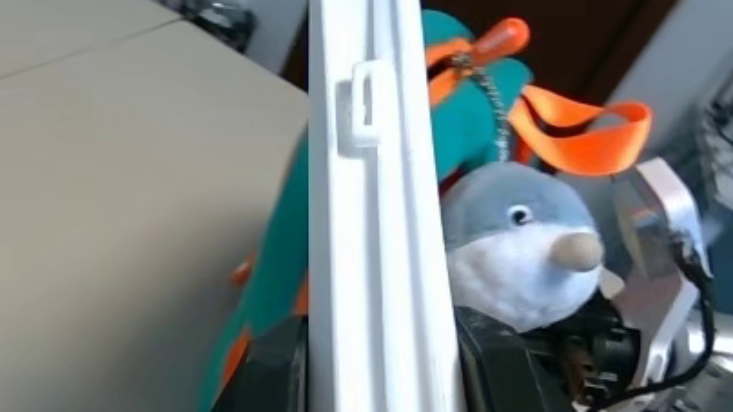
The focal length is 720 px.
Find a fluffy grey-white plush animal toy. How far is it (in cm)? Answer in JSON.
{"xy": [525, 247], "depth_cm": 28.0}
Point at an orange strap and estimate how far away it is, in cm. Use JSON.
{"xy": [605, 151], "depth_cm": 31.6}
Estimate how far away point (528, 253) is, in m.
0.280
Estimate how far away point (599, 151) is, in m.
0.316
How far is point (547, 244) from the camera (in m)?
0.280
